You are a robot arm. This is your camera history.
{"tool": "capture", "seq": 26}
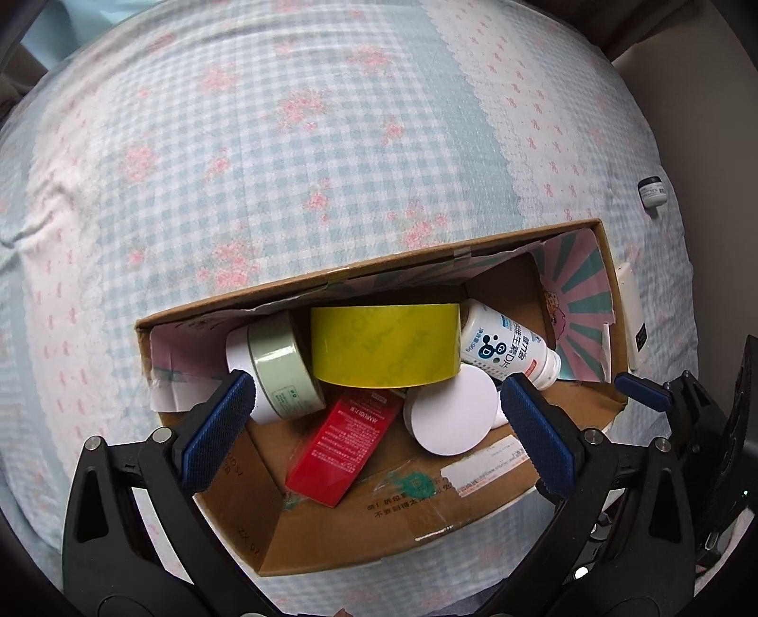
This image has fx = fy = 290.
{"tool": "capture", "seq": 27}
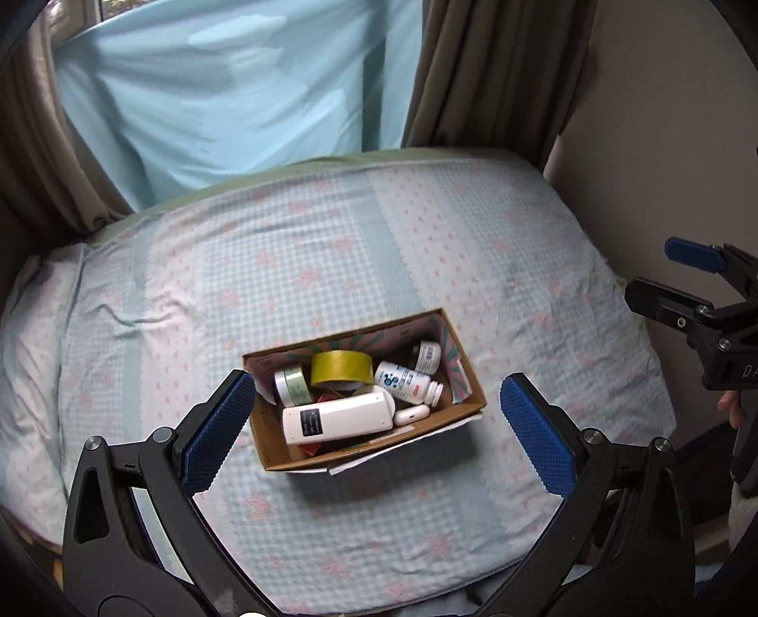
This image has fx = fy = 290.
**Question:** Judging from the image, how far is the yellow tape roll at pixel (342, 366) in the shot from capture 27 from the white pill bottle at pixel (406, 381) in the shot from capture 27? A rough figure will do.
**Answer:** 11 cm

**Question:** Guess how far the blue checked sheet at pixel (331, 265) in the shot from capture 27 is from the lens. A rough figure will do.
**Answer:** 60 cm

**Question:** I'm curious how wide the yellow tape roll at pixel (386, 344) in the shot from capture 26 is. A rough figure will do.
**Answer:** 4 cm

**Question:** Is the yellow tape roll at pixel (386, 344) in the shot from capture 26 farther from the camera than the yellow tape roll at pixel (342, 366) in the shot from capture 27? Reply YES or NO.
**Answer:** NO

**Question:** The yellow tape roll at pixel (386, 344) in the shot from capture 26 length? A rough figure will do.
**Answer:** 9 cm

